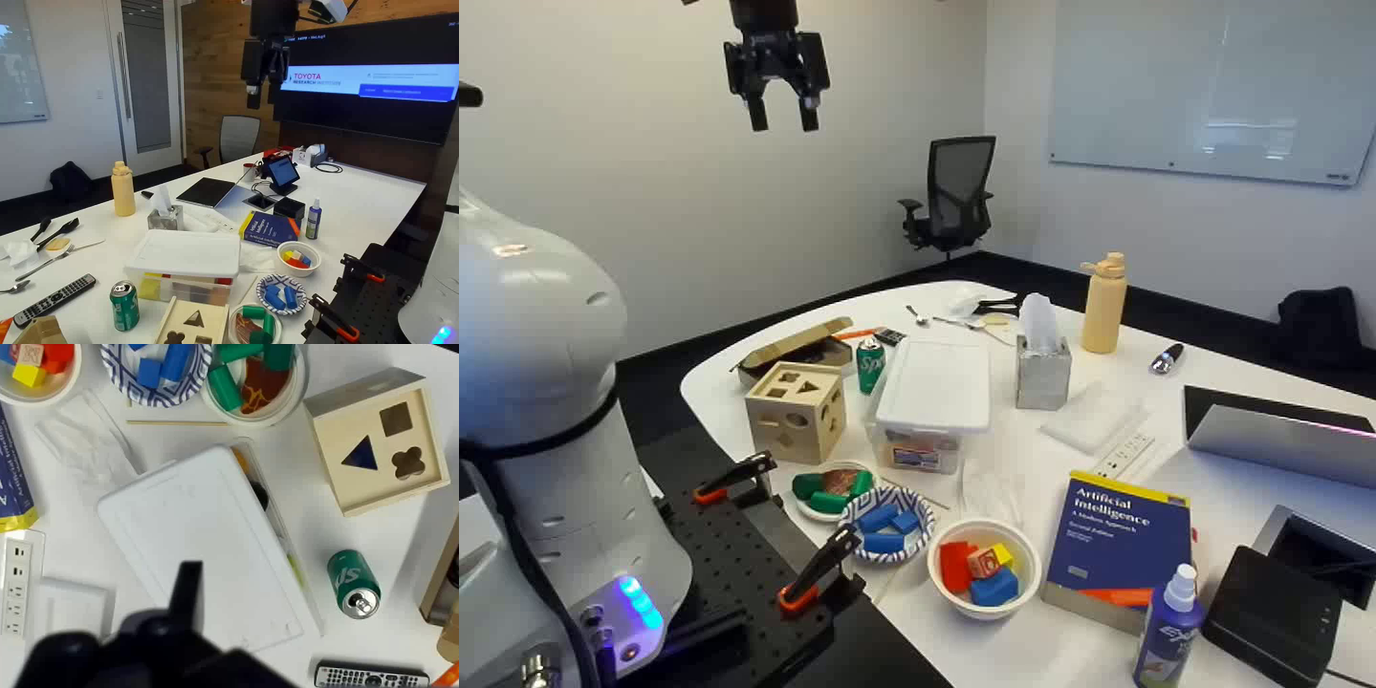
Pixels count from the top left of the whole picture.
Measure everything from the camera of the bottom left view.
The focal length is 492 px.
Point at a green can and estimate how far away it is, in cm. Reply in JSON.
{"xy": [348, 572], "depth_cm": 75.4}
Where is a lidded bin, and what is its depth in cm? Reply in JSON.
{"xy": [205, 542], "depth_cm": 68.4}
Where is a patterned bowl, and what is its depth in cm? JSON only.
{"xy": [114, 355], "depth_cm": 69.1}
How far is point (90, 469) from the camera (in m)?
0.767
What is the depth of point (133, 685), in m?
0.114
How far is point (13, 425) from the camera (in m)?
0.745
